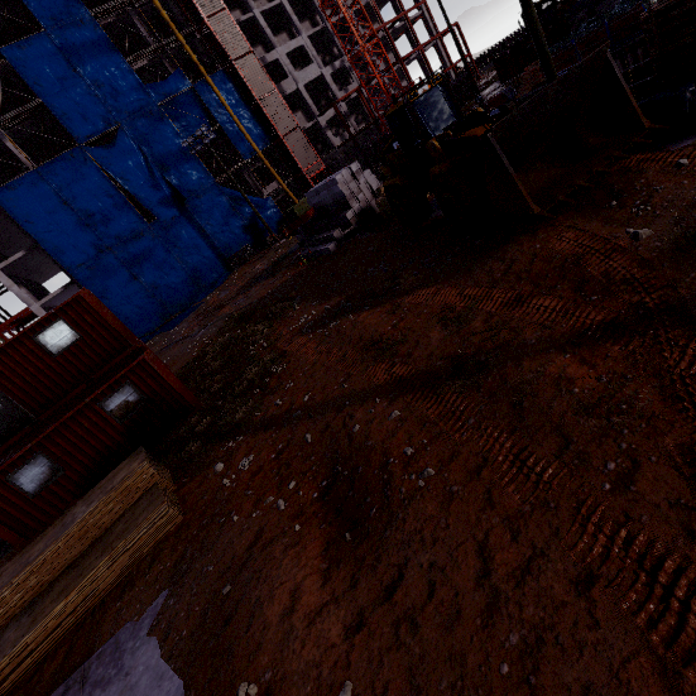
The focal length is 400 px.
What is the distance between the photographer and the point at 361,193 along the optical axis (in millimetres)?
22625

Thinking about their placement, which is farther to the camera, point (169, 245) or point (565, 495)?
point (169, 245)

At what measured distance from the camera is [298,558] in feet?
19.9

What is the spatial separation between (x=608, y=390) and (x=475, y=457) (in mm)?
1950

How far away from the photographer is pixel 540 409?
220 inches

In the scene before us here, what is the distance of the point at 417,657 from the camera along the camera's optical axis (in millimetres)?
4174

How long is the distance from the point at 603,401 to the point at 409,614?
11.4 feet

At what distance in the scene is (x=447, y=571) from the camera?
15.3 ft

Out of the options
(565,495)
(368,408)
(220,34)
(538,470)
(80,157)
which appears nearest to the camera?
(565,495)

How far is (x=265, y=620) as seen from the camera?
5.42 m

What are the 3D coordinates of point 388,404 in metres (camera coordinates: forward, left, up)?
(7.83, -0.80, -1.10)

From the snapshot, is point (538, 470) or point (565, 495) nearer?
point (565, 495)

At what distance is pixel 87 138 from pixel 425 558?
146ft

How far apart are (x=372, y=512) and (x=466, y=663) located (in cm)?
240

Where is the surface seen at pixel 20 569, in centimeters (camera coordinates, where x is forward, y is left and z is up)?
(885, 681, -461)

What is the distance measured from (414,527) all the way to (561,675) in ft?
7.25

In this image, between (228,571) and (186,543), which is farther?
(186,543)

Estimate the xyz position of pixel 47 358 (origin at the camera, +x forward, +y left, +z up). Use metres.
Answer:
(13.94, 9.97, -0.33)

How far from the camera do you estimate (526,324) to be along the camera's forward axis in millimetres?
7306

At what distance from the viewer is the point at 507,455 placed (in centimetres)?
535

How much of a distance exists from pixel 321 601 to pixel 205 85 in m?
47.7

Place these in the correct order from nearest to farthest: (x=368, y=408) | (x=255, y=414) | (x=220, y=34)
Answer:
(x=368, y=408), (x=255, y=414), (x=220, y=34)

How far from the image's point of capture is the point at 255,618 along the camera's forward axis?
5557mm
